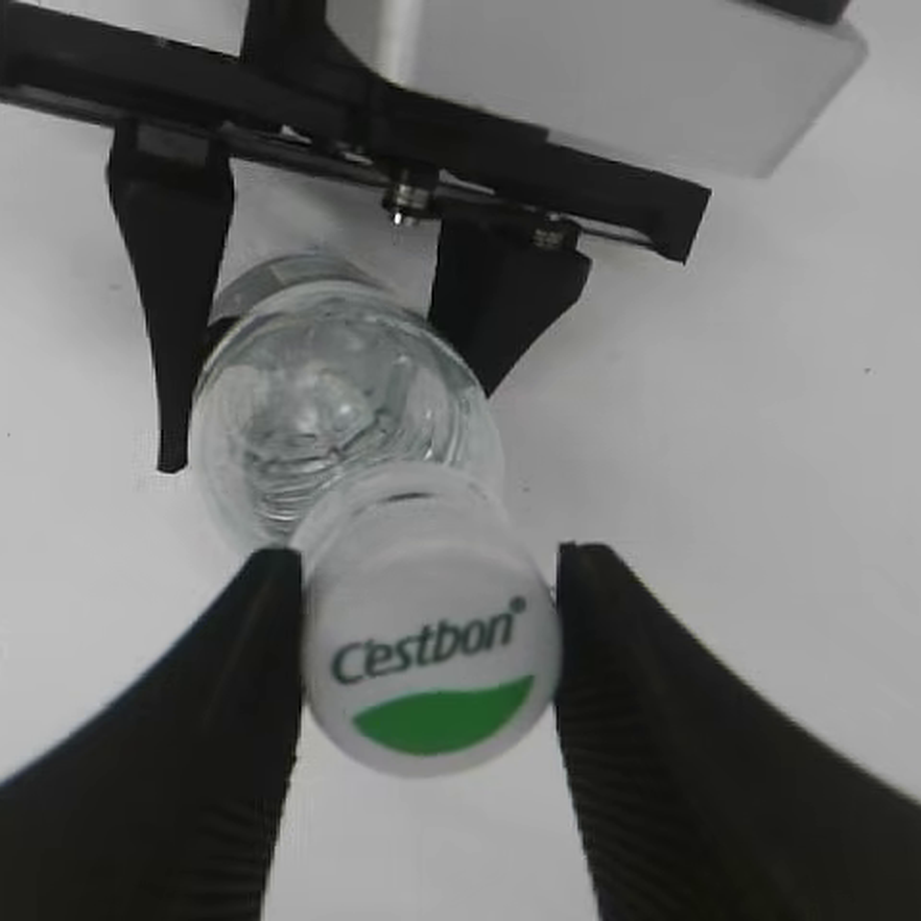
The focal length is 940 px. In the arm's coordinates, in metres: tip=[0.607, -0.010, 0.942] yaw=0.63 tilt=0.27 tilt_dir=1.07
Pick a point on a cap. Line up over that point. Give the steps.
Cap: pixel (428, 664)
Spot straight below the gripper: (433, 623)
Offset right in the image: about -0.005 m
Offset up in the image: about 0.004 m
Image right, in the arm's axes = (cos(yaw), sin(yaw)) = (cos(0.63), sin(0.63)) = (0.808, 0.589)
Image up, in the arm's axes = (-sin(yaw), cos(yaw)) = (-0.589, 0.808)
Move = offset right * image right + offset up * image up = -0.005 * (0.808, 0.589) + 0.004 * (-0.589, 0.808) = (-0.006, 0.000) m
Goal = tip + move = (0.607, -0.010) + (-0.006, 0.000) = (0.601, -0.010) m
Distance to move = sqrt((-0.006)^2 + 0.000^2) = 0.006 m
Lined up before moving (within 0.02 m)? 0.006 < 0.02, so yes
